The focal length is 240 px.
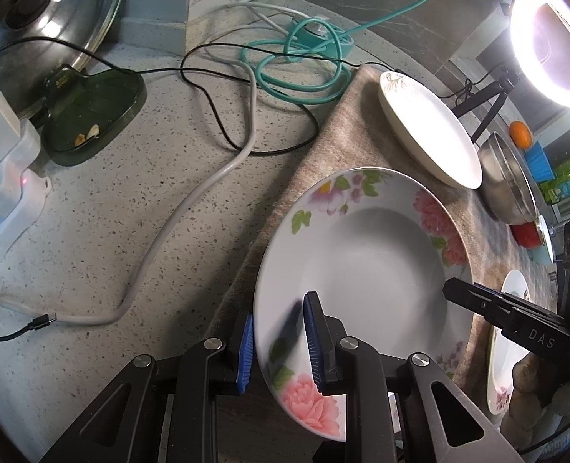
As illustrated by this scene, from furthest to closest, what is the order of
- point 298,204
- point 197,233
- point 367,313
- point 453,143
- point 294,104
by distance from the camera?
point 453,143 > point 294,104 > point 197,233 > point 367,313 > point 298,204

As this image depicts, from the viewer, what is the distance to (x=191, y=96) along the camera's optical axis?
20.5 centimetres

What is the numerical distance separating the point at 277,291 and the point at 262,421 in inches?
3.77

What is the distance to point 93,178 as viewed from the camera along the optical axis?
0.505ft

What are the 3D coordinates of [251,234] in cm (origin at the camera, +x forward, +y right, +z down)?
(17.9, -2.6, 0.2)

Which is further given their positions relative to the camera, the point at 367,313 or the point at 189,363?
the point at 367,313

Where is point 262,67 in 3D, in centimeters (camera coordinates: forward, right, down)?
(22.8, -2.5, -19.2)

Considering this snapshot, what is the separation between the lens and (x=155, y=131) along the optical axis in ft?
0.60

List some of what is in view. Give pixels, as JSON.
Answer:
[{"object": "ring light", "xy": [550, 40]}, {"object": "dark green dish", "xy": [93, 117]}]

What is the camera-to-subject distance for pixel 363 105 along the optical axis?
0.714 ft

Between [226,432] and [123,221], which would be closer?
[226,432]

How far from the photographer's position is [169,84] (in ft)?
0.67

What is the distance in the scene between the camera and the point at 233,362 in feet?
0.23

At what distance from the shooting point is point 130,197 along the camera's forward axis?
6.31 inches

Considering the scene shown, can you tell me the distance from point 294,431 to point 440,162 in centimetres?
31.7

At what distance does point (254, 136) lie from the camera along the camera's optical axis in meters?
0.20

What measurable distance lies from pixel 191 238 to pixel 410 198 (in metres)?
0.16

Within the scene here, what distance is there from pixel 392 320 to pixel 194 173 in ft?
0.63
